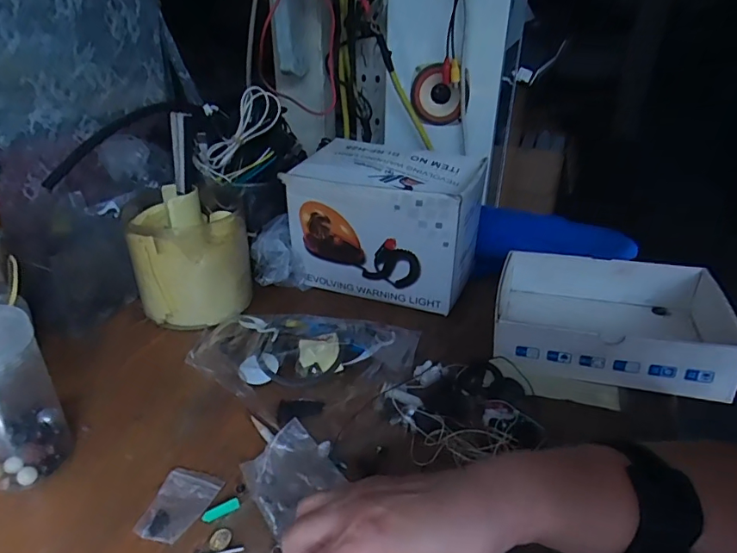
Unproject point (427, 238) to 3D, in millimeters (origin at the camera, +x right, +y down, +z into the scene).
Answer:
(62, -40, 513)

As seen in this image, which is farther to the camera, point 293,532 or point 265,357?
point 265,357

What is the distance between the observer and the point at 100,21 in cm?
62.4

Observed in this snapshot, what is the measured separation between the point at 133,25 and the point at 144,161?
0.731 ft

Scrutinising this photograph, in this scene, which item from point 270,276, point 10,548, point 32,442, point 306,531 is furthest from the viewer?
point 270,276

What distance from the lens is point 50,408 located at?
381mm

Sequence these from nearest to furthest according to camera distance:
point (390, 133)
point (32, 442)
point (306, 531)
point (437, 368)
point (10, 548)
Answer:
point (306, 531) < point (10, 548) < point (32, 442) < point (437, 368) < point (390, 133)

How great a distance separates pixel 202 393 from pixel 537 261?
38.7 cm

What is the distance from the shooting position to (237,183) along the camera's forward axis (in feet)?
1.905

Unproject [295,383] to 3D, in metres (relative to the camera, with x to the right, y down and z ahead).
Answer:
(-0.068, 0.100, 0.454)

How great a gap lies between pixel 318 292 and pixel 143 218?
0.708 feet

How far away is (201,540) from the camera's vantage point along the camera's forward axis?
32.3 centimetres

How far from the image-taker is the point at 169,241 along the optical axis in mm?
485

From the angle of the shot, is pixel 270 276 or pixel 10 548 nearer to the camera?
pixel 10 548

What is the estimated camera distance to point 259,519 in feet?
1.097

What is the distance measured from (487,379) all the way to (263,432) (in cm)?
20.8

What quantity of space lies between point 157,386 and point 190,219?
18.1 cm

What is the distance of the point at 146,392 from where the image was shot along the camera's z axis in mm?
446

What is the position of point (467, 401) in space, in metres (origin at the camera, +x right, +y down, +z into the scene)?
(0.087, 0.110, 0.426)

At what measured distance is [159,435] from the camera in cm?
40.2

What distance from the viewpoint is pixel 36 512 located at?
0.341 meters

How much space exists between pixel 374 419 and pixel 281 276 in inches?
9.34
